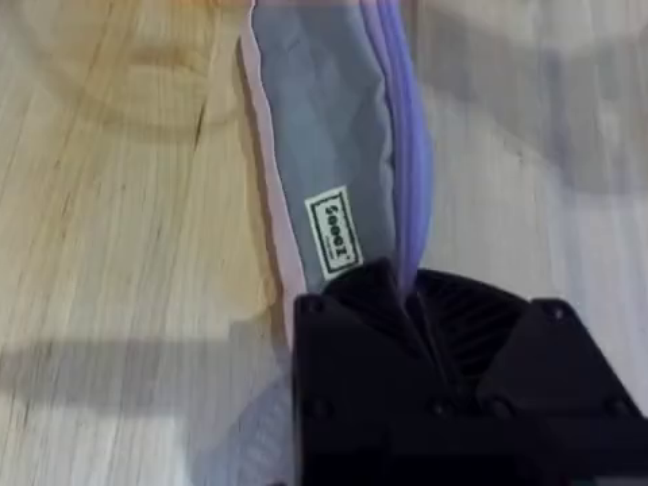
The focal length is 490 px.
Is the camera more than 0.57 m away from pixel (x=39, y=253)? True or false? false
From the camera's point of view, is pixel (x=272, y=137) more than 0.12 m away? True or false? true
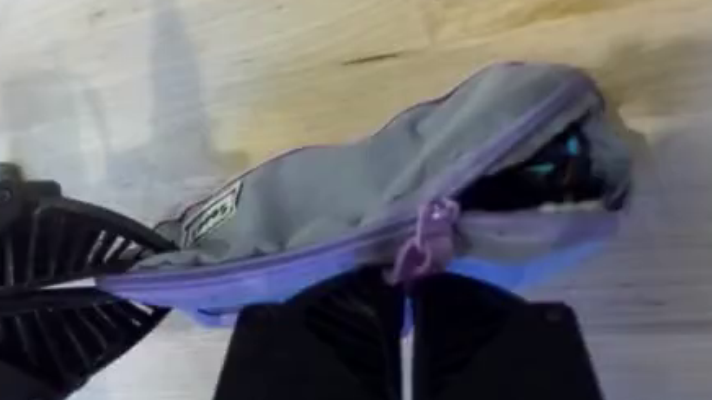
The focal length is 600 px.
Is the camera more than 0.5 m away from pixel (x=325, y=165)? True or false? false
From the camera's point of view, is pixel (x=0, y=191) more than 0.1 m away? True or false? true
